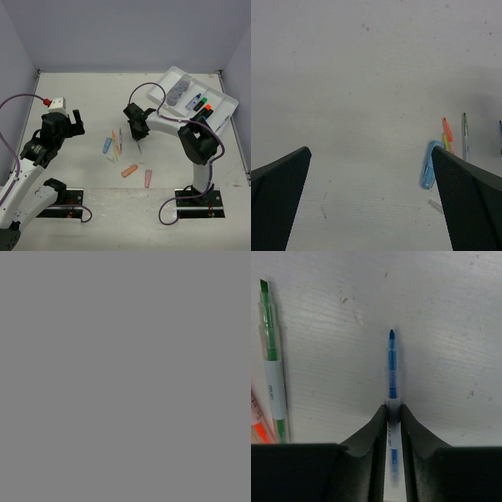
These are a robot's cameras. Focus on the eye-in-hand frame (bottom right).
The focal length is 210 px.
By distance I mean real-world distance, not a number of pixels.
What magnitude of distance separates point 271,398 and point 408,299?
11.3 centimetres

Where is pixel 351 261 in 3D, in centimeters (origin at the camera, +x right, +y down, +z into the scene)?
(-1.2, -5.9, 10.6)

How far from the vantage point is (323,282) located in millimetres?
113

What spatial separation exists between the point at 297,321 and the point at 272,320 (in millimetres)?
14

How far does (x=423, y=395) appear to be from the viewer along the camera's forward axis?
0.14m

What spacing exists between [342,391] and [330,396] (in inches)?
0.42

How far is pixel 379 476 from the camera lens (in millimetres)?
88

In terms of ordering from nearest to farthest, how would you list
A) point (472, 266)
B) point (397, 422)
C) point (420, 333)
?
point (472, 266)
point (420, 333)
point (397, 422)

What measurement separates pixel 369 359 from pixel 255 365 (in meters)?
0.08

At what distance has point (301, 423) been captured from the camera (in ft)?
0.55

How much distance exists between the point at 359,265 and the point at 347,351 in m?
0.05

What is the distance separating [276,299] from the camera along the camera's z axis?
121mm

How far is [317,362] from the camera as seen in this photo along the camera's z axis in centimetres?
13.8

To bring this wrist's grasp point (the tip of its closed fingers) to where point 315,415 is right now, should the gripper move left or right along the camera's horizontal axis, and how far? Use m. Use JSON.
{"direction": "left", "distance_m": 0.060}

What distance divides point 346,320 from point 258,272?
5.1cm

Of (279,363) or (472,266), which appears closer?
(472,266)

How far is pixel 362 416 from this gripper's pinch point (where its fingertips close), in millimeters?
26

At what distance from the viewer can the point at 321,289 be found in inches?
4.53

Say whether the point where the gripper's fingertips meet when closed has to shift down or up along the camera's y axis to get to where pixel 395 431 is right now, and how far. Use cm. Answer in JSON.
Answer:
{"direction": "down", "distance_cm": 2.1}

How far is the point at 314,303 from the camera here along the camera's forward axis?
0.391 feet

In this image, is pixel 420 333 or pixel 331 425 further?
pixel 331 425

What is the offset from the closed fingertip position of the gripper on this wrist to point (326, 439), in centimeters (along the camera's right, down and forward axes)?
(-5.4, 3.2, 2.4)

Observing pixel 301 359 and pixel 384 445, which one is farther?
pixel 301 359

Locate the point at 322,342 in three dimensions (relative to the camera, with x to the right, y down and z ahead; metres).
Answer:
(-0.033, -0.021, 0.131)

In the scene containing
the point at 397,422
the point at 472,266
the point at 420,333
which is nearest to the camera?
the point at 472,266

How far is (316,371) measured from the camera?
0.14 metres

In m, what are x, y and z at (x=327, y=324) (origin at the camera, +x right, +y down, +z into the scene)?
(-0.028, -0.031, 0.124)
